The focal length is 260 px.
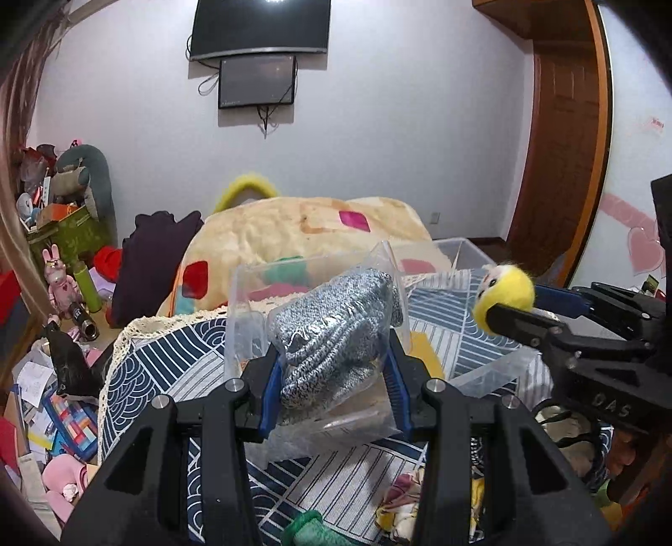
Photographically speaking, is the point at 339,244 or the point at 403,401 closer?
the point at 403,401

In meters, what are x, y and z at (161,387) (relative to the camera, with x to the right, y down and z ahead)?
(-0.172, 0.114, 0.191)

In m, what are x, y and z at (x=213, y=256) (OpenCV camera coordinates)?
(-0.288, -0.035, 0.553)

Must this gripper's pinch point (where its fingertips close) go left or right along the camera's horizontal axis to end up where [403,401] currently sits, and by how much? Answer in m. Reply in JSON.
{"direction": "right", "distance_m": 0.021}

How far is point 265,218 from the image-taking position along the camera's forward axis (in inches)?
26.53

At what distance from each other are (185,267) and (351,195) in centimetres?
120.1

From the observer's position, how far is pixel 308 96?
116.5cm

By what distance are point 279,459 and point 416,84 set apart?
1.77 meters

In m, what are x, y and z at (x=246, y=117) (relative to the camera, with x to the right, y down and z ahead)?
(-0.484, -0.827, 1.145)

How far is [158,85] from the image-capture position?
867 millimetres

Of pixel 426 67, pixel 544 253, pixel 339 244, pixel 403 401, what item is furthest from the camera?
pixel 544 253

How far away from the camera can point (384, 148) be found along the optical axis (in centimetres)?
143.8

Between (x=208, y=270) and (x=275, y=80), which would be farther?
(x=275, y=80)

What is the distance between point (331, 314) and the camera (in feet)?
0.34

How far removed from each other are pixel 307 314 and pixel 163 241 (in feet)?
2.17

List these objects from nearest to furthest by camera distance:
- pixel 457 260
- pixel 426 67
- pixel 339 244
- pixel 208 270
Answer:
1. pixel 457 260
2. pixel 208 270
3. pixel 339 244
4. pixel 426 67

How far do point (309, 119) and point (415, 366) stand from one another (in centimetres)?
145.7

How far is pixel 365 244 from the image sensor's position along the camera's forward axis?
626 mm

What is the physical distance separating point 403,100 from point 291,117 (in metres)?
0.69

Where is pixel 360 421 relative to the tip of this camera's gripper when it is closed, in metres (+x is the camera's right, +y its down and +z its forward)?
(0.012, 0.043, -0.013)

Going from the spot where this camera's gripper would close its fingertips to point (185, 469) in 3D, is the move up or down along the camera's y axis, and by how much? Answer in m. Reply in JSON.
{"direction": "down", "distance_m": 0.028}

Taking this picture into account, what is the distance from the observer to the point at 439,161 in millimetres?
1562

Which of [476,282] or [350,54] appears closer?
[476,282]

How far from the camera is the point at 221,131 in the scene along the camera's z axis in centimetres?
114.8

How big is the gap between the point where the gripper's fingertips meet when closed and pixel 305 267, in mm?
123

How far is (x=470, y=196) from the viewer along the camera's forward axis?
5.868ft

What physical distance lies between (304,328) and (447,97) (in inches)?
72.92
